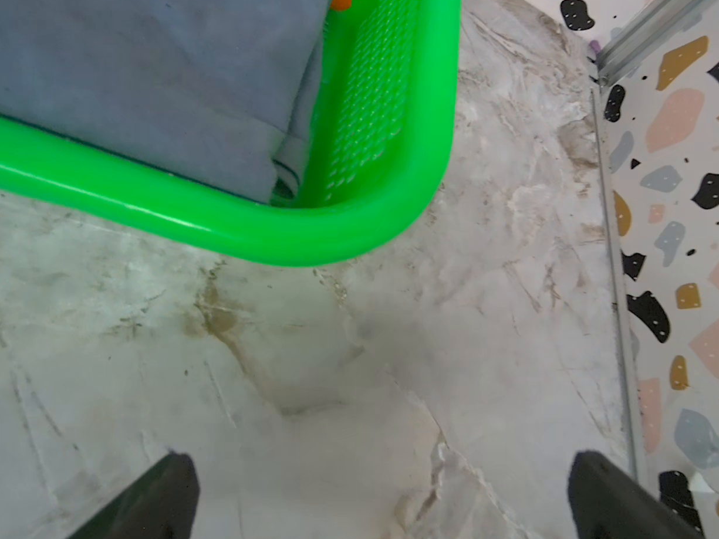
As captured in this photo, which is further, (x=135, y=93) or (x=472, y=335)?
(x=472, y=335)

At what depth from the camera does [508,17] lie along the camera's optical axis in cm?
36.5

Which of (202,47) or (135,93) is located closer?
(135,93)

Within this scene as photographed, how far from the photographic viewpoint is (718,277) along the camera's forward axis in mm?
305

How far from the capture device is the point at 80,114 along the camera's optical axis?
0.350 feet

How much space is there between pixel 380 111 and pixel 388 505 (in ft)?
0.589

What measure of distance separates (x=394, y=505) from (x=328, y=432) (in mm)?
47

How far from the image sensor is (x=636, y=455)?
268 mm

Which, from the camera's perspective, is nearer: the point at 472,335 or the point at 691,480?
the point at 472,335

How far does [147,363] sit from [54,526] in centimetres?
5.8

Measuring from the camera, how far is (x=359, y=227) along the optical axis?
0.419 feet

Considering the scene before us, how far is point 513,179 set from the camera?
29.9cm

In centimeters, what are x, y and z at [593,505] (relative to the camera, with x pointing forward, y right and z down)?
(8.6, 5.2, 4.8)

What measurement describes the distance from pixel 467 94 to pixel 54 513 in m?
0.332

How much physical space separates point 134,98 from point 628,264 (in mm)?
435

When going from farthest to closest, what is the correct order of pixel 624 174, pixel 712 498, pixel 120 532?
pixel 624 174 → pixel 712 498 → pixel 120 532

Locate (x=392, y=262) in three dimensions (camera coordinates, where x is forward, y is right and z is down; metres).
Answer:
(0.239, 0.021, -0.005)

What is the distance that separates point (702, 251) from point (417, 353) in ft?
0.939

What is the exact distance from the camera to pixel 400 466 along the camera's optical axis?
0.672 ft

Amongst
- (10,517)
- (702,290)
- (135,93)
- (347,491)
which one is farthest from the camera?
(702,290)

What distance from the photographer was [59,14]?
0.385ft

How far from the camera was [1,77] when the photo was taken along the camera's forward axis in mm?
103

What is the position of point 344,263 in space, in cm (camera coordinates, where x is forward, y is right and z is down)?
(22.8, -0.8, -0.4)
